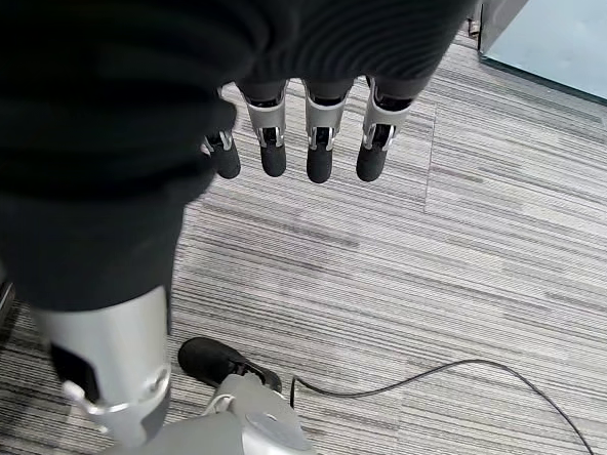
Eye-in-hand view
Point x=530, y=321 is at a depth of 66 cm.
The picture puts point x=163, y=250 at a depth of 7 cm.
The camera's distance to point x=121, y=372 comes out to 7 cm.
